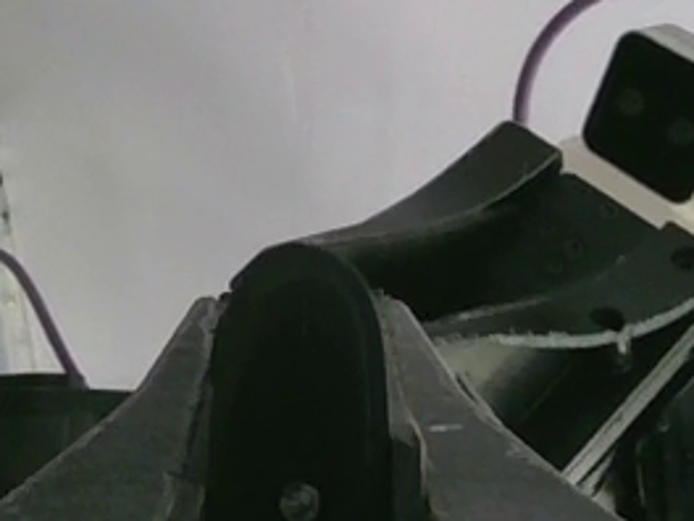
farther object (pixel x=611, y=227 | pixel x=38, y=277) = pixel x=38, y=277
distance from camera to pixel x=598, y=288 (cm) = 29
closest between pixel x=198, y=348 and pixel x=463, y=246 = pixel x=198, y=348
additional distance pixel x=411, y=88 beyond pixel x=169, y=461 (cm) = 71
